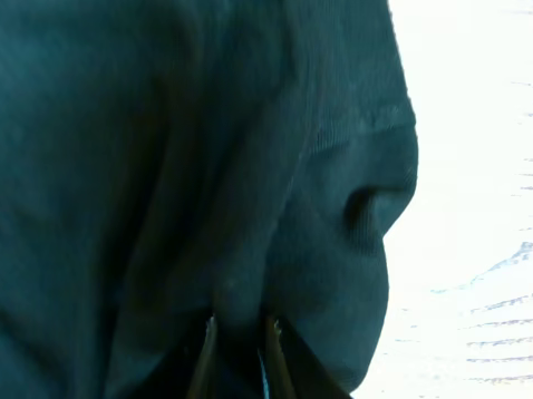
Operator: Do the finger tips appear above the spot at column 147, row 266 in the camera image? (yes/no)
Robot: no
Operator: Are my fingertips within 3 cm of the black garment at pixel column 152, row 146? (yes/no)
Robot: no
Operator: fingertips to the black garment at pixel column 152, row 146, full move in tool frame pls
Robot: left 3.2 cm / up 3.2 cm / forward 5.3 cm
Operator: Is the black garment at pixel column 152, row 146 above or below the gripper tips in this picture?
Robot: above
